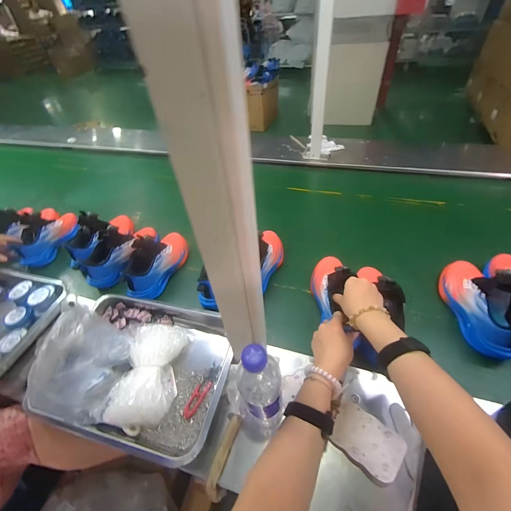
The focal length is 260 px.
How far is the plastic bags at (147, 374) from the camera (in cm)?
49.1
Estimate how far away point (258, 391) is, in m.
0.354
